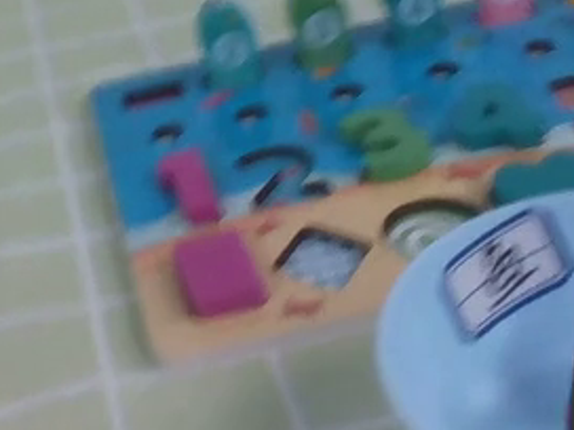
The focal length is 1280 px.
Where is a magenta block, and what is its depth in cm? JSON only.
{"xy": [222, 279], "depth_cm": 39.2}
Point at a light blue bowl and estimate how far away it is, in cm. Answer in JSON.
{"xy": [480, 403], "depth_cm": 33.6}
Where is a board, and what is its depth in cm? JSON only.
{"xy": [281, 173], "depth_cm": 44.9}
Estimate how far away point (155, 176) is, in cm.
46.1
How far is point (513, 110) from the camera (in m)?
0.45
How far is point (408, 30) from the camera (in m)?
0.51
